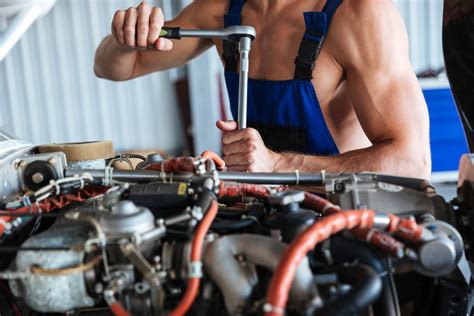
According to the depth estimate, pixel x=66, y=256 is 5 feet from the camera.
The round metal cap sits 5 feet from the camera.
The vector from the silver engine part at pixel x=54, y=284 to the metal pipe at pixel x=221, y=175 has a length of 2 feet.
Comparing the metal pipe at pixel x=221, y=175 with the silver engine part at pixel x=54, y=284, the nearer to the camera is the silver engine part.
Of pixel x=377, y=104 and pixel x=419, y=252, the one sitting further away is pixel x=377, y=104.
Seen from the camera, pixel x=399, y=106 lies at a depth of 9 feet.
